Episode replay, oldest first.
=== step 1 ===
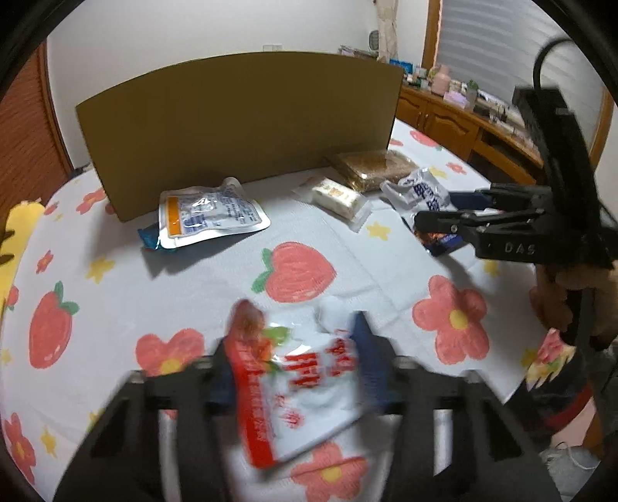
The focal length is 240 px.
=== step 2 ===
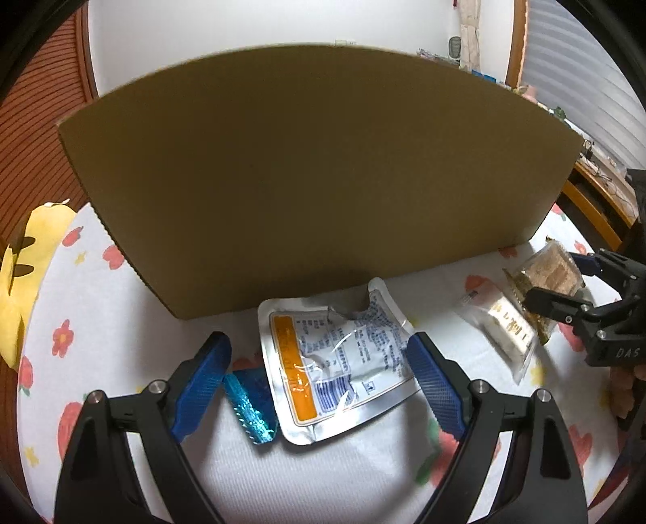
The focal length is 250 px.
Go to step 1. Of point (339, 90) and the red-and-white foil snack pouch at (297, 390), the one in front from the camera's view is the red-and-white foil snack pouch at (297, 390).
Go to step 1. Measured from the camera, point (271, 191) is 8 in away.
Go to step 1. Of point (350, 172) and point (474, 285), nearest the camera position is point (474, 285).
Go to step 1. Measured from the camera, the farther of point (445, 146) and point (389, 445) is point (445, 146).
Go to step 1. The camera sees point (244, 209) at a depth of 7 in.
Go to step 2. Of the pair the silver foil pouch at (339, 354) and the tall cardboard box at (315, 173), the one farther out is the silver foil pouch.
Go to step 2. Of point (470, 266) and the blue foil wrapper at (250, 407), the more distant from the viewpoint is point (470, 266).
